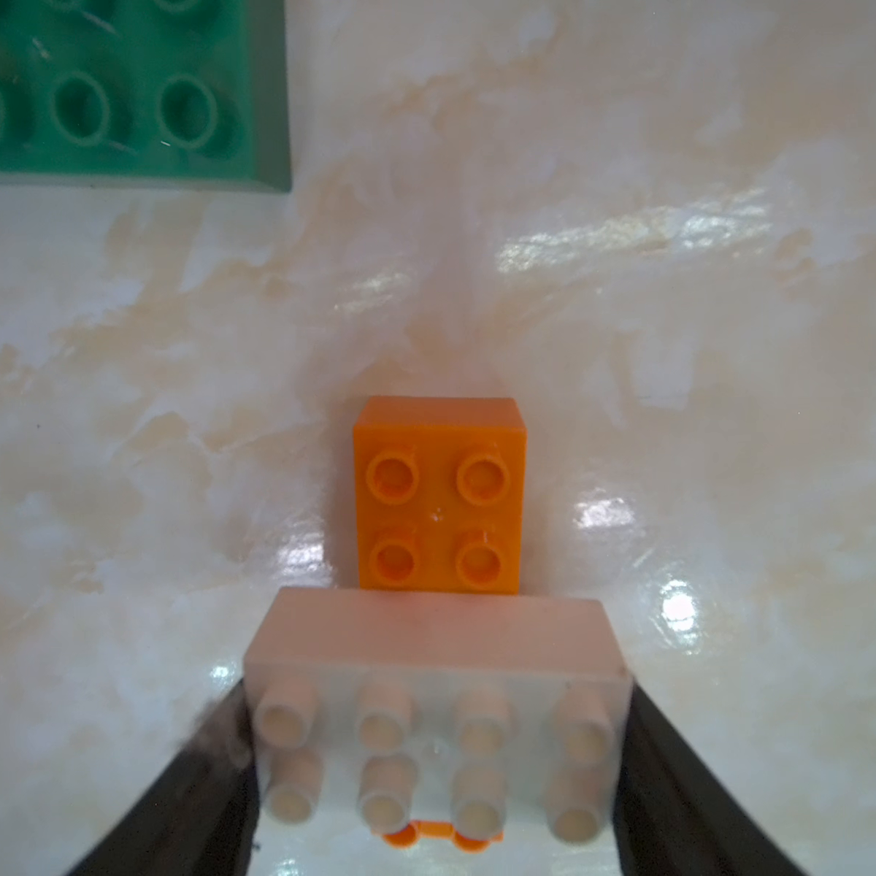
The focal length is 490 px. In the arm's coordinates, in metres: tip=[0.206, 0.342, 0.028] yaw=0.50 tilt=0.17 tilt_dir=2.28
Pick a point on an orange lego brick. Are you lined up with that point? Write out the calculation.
Orange lego brick: at (441, 451)
Where the gripper would land: (427, 707)
Gap right in the picture ≈ 0.002 m
Gap up in the picture ≈ 0.050 m
Picture right, in the arm's axes = (cos(yaw), sin(yaw)) = (cos(0.50), sin(0.50)) = (0.878, 0.479)
Picture up, in the arm's axes = (-sin(yaw), cos(yaw)) = (-0.479, 0.878)
Move = gap right · picture right + gap up · picture up = 0.002 · (0.878, 0.479) + 0.050 · (-0.479, 0.878) = (-0.022, 0.045) m
New position = tip + move = (0.206, 0.342) + (-0.022, 0.045) = (0.184, 0.387) m
Length of the move = √((-0.022)² + 0.045²) = 0.050 m
Lined up (within 0.02 m)? 0.050 ≥ 0.02, so no
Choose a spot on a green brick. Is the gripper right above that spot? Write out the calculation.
Green brick: at (125, 93)
Where the gripper would land: (427, 707)
Gap right in the picture ≈ -0.044 m
Gap up in the picture ≈ 0.098 m
Picture right, in the arm's axes = (cos(yaw), sin(yaw)) = (cos(0.50), sin(0.50)) = (0.878, 0.479)
Picture up, in the arm's axes = (-sin(yaw), cos(yaw)) = (-0.479, 0.878)
Move = gap right · picture right + gap up · picture up = -0.044 · (0.878, 0.479) + 0.098 · (-0.479, 0.878) = (-0.086, 0.065) m
New position = tip + move = (0.206, 0.342) + (-0.086, 0.065) = (0.120, 0.407) m
Length of the move = √((-0.086)² + 0.065²) = 0.108 m
Lined up (within 0.02 m)? 0.108 ≥ 0.02, so no
